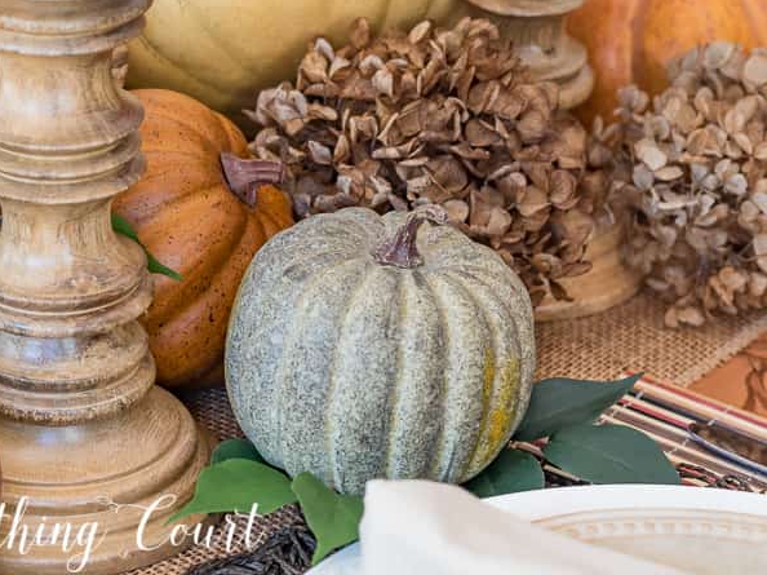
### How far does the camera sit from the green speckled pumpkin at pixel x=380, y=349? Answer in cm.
Roughly 80.1 centimetres.

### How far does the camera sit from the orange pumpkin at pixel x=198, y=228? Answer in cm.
Roughly 89.5 centimetres.

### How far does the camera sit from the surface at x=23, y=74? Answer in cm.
Roughly 79.3 centimetres.

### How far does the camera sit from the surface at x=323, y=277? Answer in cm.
Roughly 82.0 centimetres.

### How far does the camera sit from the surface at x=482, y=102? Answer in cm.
Roughly 91.2 centimetres.

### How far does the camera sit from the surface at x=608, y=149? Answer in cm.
Roughly 98.0 centimetres.

